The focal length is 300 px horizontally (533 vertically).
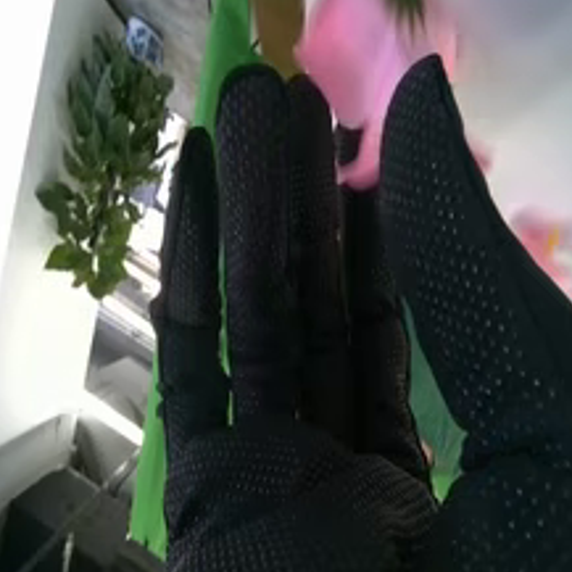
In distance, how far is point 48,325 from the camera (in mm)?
2484

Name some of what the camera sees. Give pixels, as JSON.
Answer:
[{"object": "pink flower", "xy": [357, 59]}]

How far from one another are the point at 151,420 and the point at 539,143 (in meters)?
1.43

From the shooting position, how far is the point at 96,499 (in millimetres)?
2635

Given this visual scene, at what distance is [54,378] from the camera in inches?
103.19

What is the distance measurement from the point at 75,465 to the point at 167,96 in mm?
2145

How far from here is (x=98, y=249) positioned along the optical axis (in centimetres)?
254.4

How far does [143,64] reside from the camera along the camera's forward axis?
7.855 ft

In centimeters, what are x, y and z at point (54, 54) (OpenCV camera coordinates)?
(-163.3, -92.0, 211.7)

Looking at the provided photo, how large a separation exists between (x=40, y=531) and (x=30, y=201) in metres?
1.40

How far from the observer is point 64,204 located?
238.4cm

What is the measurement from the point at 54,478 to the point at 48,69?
1902 millimetres

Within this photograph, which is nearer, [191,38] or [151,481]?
[151,481]

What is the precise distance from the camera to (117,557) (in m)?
2.37

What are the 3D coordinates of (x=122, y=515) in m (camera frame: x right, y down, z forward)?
(-1.432, 1.133, 2.626)

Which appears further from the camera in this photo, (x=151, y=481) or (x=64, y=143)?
(x=64, y=143)

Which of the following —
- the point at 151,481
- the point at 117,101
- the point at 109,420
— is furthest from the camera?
the point at 109,420

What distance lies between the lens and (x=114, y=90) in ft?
7.86
